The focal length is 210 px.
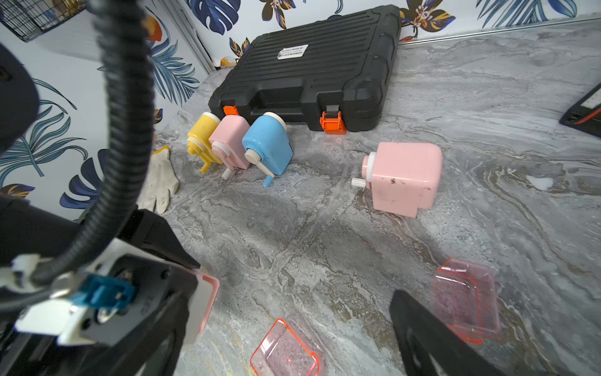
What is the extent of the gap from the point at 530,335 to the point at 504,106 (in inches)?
11.10

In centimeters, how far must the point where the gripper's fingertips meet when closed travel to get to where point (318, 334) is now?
17.7

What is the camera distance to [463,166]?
0.920 feet

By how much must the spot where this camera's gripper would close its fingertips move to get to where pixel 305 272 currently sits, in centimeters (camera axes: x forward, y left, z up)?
(18.0, -1.7, -5.7)

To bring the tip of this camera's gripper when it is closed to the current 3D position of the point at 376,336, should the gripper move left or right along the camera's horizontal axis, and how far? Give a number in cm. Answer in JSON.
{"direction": "right", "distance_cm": 8.7}

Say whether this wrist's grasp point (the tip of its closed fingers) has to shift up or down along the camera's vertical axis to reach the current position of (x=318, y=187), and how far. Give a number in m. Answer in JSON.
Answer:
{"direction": "up", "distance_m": 0.046}

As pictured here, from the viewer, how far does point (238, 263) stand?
1.032ft

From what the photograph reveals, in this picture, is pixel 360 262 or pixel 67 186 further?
pixel 67 186

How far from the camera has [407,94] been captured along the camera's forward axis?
387 mm

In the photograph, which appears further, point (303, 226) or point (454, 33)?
point (454, 33)

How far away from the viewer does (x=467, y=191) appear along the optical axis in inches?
10.33

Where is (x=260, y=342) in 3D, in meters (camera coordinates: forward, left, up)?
(0.249, 0.036, -0.175)

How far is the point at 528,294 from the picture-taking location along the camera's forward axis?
19.6 cm

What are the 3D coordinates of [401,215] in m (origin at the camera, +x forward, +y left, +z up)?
(0.273, -0.144, -0.038)

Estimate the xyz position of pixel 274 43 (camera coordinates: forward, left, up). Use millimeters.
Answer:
(531, 44, 331)

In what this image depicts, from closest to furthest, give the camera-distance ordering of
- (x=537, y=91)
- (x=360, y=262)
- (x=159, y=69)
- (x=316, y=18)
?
(x=360, y=262), (x=537, y=91), (x=316, y=18), (x=159, y=69)

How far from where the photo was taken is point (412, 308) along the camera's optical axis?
0.081 m

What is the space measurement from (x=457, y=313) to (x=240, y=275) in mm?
256

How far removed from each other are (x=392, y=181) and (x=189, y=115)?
628mm

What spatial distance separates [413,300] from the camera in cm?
8.3

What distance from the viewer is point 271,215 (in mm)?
342

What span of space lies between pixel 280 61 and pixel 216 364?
0.502m

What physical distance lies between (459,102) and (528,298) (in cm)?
26.8

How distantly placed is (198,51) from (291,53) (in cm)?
49.0

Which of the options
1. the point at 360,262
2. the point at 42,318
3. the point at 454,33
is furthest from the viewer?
the point at 454,33

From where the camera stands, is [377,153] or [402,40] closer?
[377,153]

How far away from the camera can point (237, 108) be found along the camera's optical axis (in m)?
0.438
